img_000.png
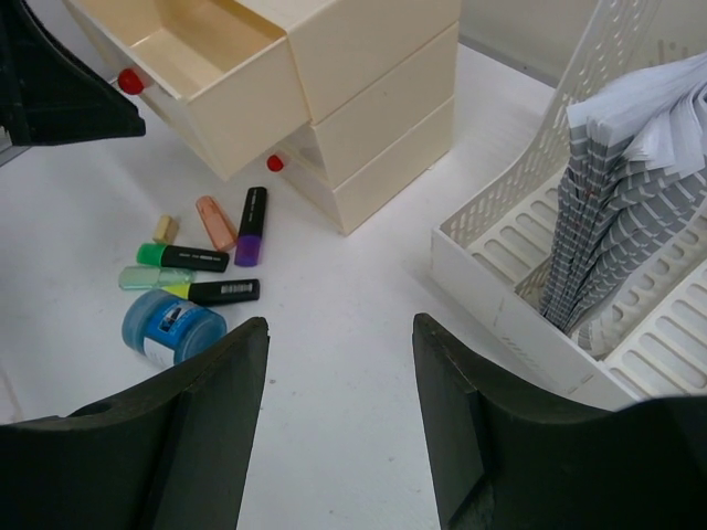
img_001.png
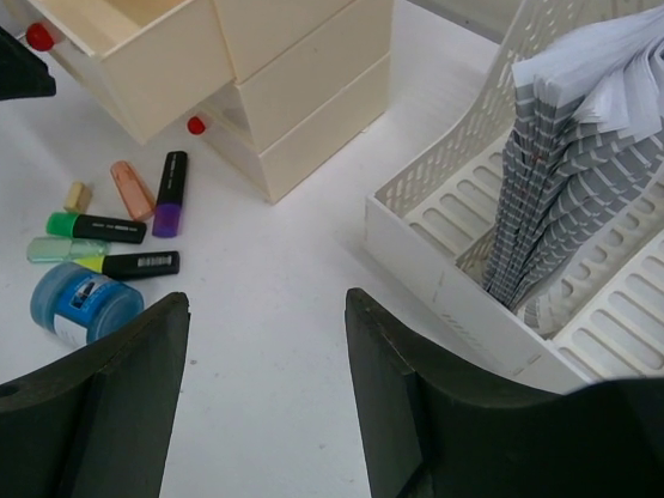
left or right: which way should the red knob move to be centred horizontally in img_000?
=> right
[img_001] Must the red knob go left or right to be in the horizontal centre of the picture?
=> right
